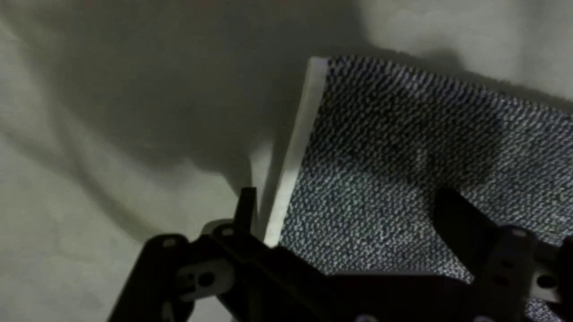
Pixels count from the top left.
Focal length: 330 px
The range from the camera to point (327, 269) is 17.2 cm.
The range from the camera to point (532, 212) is 15.9 cm.
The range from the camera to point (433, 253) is 16.7 cm.
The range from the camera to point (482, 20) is 14.0 cm.
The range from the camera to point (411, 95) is 14.2 cm.
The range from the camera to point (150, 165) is 16.4 cm.
